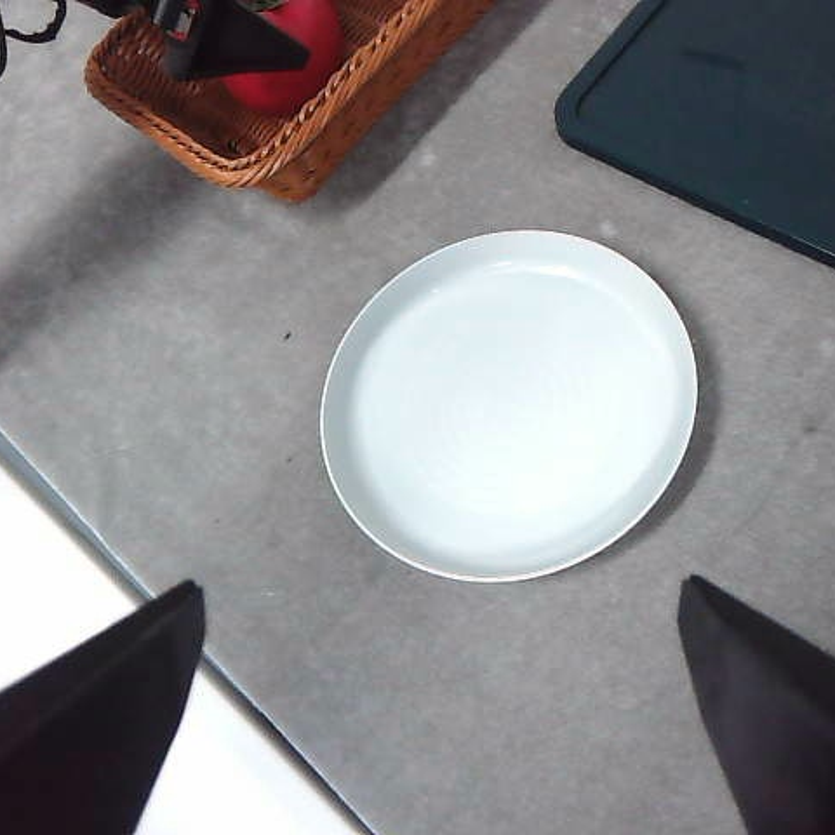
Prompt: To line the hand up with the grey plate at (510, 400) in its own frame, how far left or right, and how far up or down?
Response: 1.3 inches to the right and 2.5 inches down

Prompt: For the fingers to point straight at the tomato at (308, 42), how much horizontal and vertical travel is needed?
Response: 3.1 inches to the left and 4.3 inches up

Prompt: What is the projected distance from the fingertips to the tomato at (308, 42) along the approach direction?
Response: 16.2 inches

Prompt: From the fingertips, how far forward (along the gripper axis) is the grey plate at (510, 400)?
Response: 10.4 inches

